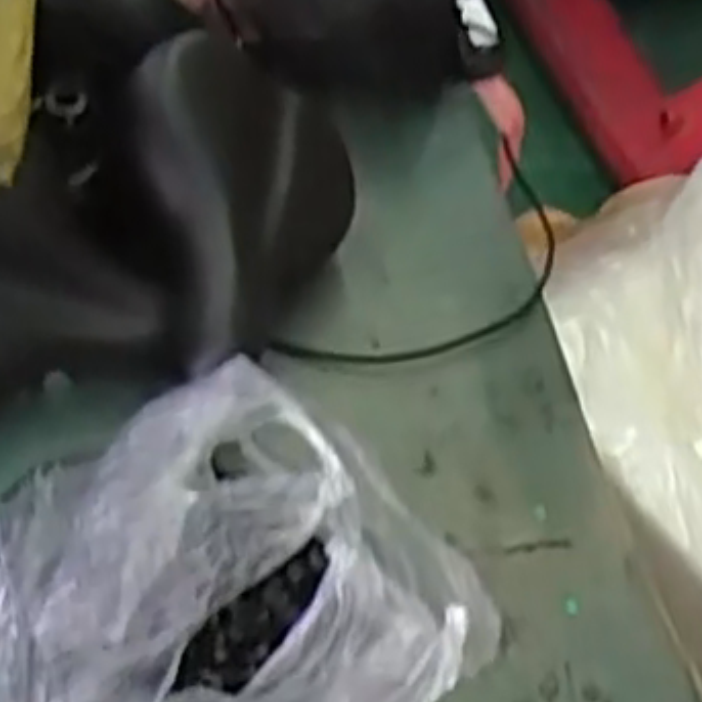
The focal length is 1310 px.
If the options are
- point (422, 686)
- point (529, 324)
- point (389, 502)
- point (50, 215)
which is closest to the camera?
point (422, 686)

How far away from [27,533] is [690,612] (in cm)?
55.5

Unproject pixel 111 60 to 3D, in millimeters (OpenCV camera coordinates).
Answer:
(-178, -215, 985)

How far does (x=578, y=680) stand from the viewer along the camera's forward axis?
794 mm

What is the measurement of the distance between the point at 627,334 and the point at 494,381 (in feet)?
1.046

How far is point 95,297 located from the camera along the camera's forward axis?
839 mm

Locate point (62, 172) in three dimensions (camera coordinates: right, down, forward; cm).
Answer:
(-19.7, -12.2, 89.7)

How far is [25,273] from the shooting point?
2.642 ft

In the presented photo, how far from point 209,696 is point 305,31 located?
647mm

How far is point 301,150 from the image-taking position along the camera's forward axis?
0.947 meters

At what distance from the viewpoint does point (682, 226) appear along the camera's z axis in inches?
49.52

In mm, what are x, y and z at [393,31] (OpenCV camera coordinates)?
(32, -253, 1085)

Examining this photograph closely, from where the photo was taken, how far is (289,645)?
668 millimetres

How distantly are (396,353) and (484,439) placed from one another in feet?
0.309

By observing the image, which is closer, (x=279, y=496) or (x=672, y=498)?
(x=279, y=496)

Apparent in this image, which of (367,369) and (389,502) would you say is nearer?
(389,502)

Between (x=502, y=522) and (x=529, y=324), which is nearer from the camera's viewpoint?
(x=502, y=522)

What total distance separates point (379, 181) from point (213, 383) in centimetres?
37.5

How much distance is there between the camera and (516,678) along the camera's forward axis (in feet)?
2.583

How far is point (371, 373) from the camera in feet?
3.035

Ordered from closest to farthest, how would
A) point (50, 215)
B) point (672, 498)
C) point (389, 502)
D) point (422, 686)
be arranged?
point (422, 686)
point (389, 502)
point (50, 215)
point (672, 498)

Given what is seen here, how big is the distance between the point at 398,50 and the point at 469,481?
1.310ft

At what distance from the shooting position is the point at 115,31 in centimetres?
95.6
